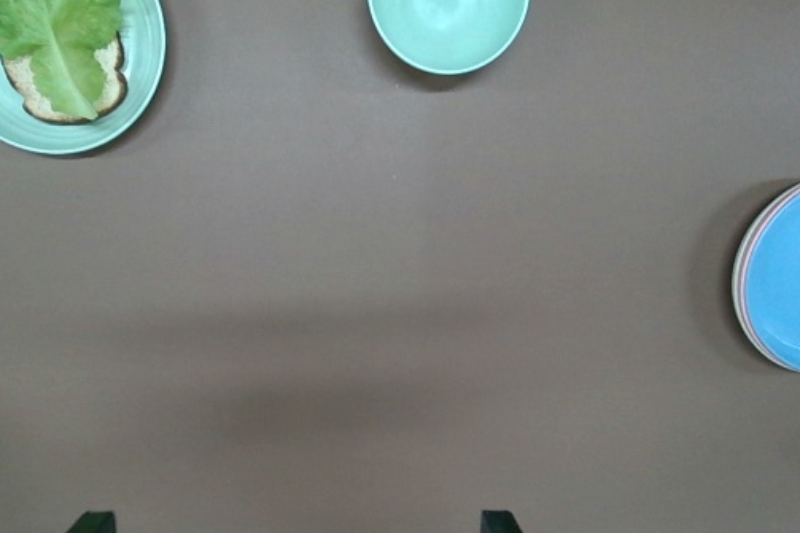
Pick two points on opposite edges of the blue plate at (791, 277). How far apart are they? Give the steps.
Real size ≈ 16.8 cm
Opposite edges: (791, 198), (791, 368)
Apparent size = 368 - 198 = 170 px
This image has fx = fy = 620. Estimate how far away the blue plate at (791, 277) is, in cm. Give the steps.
Depth = focal length * real size / apparent size = 620 * 16.8 / 170 = 61.3 cm
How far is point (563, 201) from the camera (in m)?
0.590
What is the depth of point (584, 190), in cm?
58.9
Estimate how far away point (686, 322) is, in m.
0.616
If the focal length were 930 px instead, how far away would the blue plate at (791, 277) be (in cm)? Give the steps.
Depth = focal length * real size / apparent size = 930 * 16.8 / 170 = 91.9 cm
